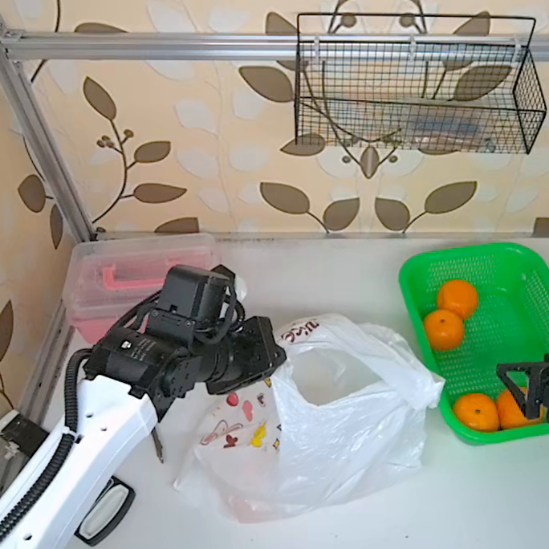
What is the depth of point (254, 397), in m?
0.839
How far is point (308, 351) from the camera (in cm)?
76.2
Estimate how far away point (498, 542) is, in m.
0.835
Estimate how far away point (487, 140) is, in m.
0.889
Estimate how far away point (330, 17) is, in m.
0.925
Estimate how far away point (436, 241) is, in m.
1.224
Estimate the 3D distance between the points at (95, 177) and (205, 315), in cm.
70.9
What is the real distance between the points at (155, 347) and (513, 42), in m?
0.744
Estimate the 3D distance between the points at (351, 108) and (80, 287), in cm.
57.7
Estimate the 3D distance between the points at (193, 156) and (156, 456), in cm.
55.5
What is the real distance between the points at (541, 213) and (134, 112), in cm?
81.9
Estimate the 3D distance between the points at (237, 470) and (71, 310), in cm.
42.5
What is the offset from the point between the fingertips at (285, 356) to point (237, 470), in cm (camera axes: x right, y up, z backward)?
-7.0, -16.2, -4.3
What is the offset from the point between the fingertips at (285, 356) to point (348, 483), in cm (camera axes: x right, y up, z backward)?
8.3, -16.2, 1.2
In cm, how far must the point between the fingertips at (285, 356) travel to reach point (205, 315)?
19.7
